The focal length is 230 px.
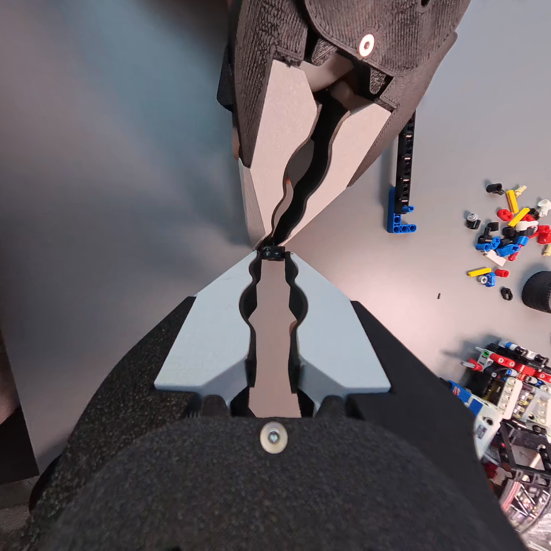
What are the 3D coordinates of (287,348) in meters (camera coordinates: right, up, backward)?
(0.011, -0.068, -0.214)

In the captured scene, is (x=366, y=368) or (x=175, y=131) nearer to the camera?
(x=366, y=368)

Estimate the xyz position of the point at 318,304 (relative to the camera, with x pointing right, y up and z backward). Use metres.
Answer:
(0.017, -0.012, -0.092)

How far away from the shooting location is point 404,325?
0.233 m

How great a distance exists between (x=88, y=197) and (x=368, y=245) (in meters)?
0.221

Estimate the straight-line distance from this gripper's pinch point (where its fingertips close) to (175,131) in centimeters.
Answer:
11.2

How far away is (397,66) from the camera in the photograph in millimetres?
95

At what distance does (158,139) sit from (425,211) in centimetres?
22.7

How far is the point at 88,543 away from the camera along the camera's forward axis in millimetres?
37

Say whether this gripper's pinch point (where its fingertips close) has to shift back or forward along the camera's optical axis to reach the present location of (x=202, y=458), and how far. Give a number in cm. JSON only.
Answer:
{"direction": "back", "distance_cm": 10.6}

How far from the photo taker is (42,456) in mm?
191

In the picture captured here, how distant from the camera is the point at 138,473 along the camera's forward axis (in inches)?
1.74

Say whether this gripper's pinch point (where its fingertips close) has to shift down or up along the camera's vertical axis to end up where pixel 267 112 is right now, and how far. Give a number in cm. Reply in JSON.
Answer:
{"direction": "up", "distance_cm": 5.3}

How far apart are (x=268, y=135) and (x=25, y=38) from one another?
17.0 cm

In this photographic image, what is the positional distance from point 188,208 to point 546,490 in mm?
403

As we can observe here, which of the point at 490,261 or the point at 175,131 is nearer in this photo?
the point at 175,131

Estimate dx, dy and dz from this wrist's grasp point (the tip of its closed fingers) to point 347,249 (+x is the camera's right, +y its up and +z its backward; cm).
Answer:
(6.4, 0.9, -5.2)

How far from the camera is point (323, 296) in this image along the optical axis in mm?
97

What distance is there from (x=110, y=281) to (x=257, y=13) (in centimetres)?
17.9

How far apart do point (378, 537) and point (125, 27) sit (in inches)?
9.94

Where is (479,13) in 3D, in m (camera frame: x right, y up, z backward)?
(0.162, 0.207, -0.183)

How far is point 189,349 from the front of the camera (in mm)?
74

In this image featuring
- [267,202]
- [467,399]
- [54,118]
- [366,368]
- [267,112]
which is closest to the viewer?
[366,368]

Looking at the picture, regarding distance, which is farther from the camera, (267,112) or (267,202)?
(267,202)

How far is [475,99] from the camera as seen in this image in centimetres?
19.7

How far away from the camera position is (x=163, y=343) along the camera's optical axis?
2.97 inches

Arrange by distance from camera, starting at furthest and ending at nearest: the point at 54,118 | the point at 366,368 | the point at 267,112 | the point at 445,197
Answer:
1. the point at 445,197
2. the point at 54,118
3. the point at 267,112
4. the point at 366,368
